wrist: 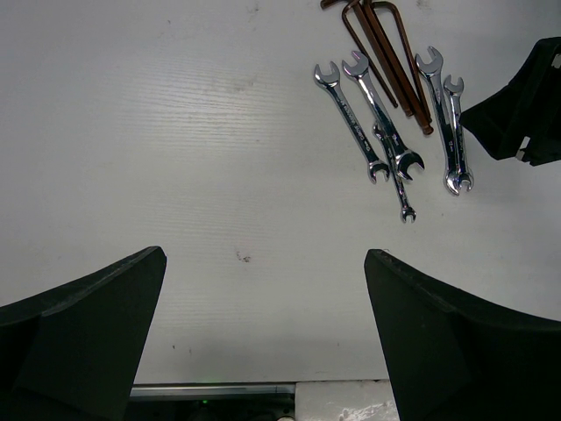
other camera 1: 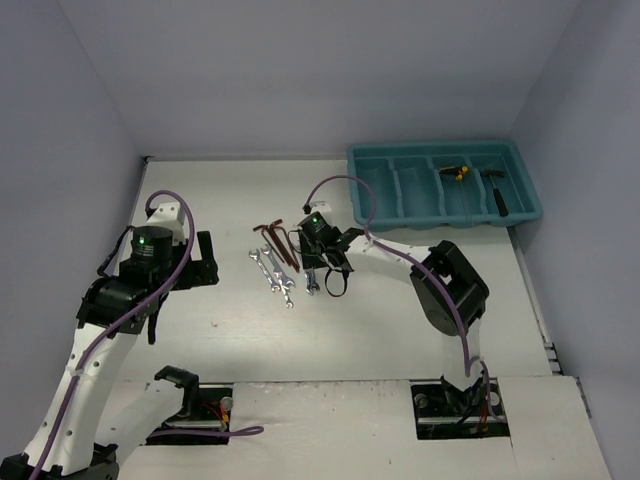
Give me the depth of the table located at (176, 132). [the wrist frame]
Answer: 0.363 m
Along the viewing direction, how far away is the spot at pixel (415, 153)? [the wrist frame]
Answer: 0.385 m
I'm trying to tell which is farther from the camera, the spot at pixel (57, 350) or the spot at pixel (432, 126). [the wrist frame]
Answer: the spot at pixel (432, 126)
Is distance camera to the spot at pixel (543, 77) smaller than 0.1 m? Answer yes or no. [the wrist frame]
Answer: no
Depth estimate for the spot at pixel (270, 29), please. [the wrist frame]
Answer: 0.371 m
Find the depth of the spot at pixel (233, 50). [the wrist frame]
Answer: 0.367 m
